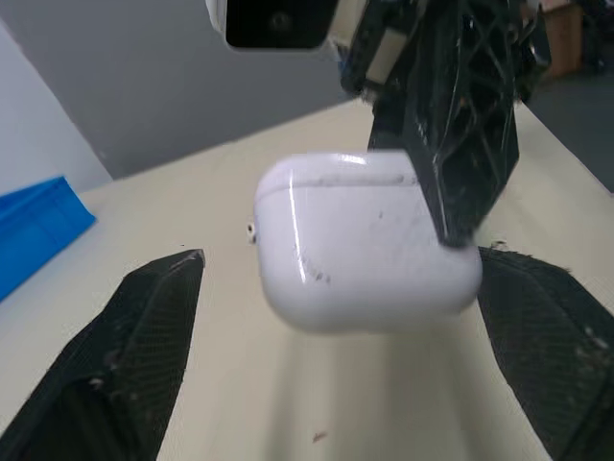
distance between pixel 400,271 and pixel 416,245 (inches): 0.3
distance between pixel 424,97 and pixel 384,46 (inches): 1.9
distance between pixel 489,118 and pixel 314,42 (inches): 3.3
